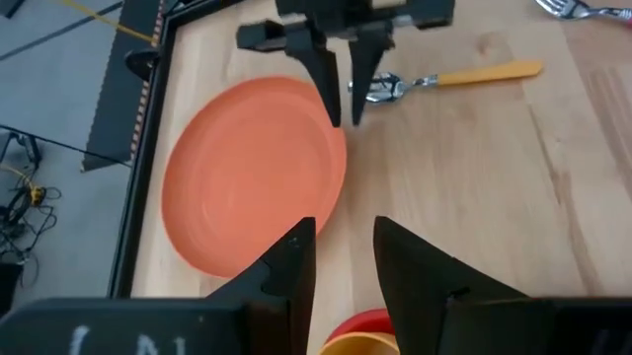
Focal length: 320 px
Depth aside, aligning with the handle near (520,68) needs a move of 19.0 centimetres right and 5.3 centimetres up.
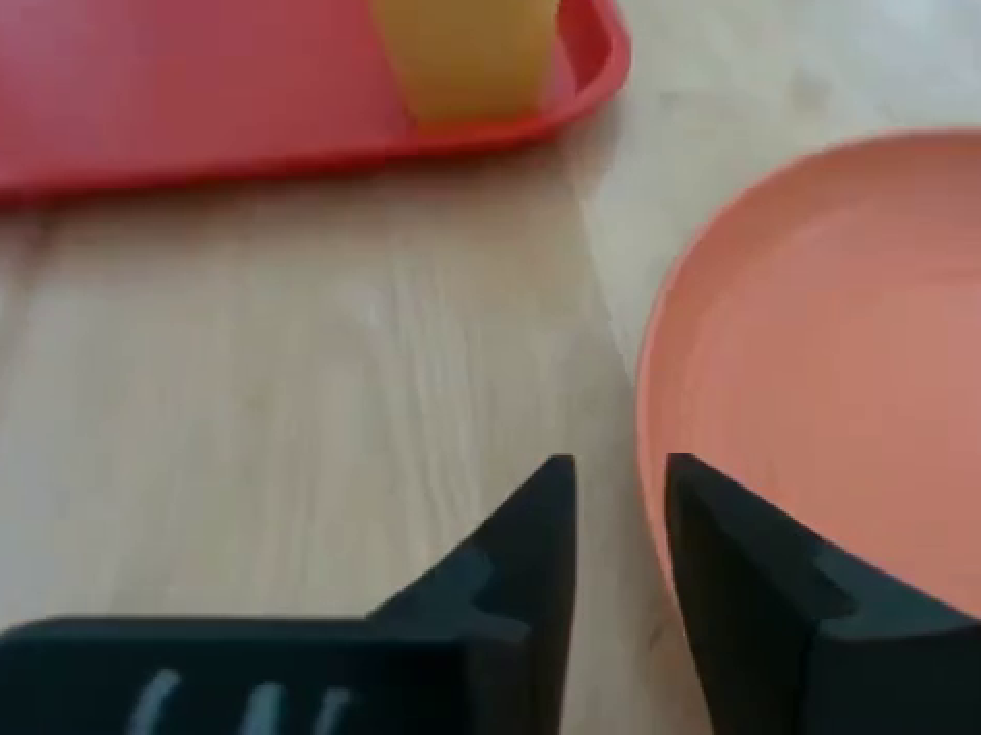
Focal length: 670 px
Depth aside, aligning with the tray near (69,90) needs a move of 21.0 centimetres left and 6.6 centimetres up.
